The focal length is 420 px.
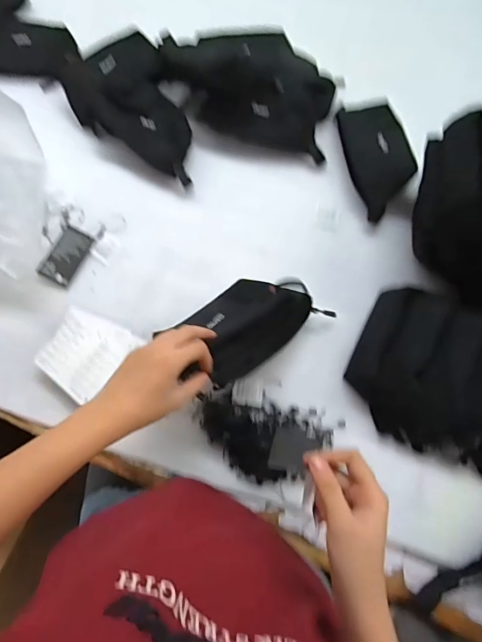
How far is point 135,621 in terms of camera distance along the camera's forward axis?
23.1 centimetres

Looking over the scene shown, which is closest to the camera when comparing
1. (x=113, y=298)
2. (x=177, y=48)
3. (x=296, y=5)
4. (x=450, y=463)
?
(x=450, y=463)

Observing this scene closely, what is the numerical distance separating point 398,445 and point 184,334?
335 mm

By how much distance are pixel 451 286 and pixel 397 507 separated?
300 millimetres

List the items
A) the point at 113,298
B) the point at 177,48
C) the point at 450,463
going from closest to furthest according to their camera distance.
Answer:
the point at 450,463 → the point at 113,298 → the point at 177,48

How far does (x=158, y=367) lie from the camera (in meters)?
0.409

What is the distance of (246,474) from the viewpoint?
0.554m

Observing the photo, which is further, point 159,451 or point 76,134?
point 76,134

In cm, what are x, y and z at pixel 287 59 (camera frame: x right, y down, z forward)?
(7.7, -43.9, 69.7)

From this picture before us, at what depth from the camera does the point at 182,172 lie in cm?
64.8

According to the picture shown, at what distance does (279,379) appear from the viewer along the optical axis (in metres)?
0.591

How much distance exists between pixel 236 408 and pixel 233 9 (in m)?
1.335

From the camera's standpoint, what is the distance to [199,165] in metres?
0.662

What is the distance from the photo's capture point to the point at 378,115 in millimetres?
655

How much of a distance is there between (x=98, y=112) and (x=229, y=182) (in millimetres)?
236

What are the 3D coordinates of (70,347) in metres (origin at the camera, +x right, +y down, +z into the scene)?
(-0.231, 0.036, 0.564)

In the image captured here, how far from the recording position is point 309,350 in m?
0.606

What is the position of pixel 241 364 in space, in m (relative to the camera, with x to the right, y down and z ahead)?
(0.001, 0.054, 0.510)

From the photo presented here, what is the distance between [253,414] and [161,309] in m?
0.213

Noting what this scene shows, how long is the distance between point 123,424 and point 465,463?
0.438 metres

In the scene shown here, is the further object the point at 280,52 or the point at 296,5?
the point at 296,5

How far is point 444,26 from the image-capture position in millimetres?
764

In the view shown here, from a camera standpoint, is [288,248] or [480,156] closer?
[480,156]
